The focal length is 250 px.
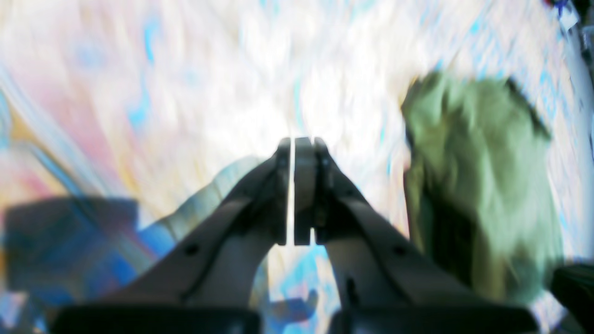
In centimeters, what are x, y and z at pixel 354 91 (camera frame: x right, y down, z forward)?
(4.0, -5.9, 19.2)

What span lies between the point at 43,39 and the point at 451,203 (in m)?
0.26

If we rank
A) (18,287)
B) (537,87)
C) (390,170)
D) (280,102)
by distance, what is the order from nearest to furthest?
(18,287) → (280,102) → (390,170) → (537,87)

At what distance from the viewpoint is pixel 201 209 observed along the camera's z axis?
12.6 cm

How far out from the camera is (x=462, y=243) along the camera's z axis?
0.20 metres

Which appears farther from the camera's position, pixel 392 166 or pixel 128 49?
pixel 392 166

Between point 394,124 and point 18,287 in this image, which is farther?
point 394,124

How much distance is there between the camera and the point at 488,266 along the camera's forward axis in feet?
0.63

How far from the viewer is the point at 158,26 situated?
12.6 centimetres

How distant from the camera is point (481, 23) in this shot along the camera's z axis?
13.18 inches

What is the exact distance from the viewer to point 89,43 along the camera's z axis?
11.0 centimetres

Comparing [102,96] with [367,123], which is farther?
[367,123]

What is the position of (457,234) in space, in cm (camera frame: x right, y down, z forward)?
(12.5, 5.3, 20.2)

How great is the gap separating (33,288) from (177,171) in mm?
67

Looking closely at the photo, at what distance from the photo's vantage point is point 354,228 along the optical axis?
0.08 m

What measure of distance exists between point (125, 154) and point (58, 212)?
3.3 centimetres

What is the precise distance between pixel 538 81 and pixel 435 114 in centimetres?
38.8

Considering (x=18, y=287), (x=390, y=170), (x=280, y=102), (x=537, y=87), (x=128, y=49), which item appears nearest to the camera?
(x=18, y=287)

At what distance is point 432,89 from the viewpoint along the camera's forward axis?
0.22 metres

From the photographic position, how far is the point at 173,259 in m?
0.06

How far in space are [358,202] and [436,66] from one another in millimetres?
245

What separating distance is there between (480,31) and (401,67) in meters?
0.20

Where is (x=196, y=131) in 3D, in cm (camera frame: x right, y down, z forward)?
(-5.4, -2.0, 12.9)
